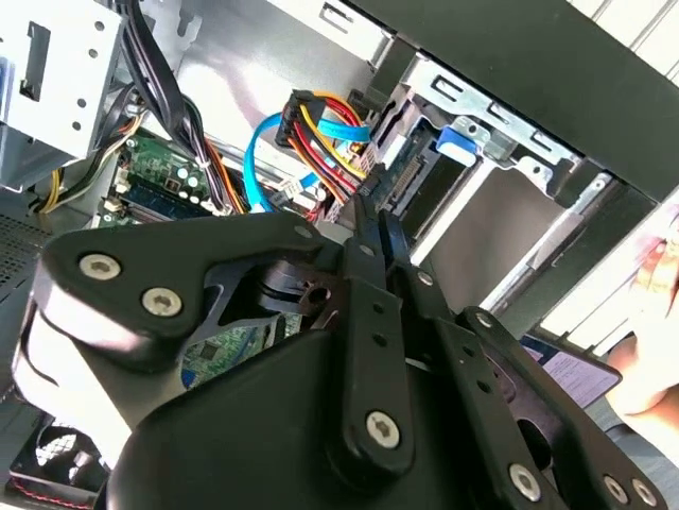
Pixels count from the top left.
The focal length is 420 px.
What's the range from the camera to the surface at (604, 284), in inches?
16.1 inches
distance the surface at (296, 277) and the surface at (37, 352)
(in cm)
5.9 centimetres
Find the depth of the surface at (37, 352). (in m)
0.073 metres
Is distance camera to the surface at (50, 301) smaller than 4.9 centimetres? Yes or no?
no
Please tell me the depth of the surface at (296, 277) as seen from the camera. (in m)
0.113 metres
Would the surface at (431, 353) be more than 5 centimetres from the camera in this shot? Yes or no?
yes
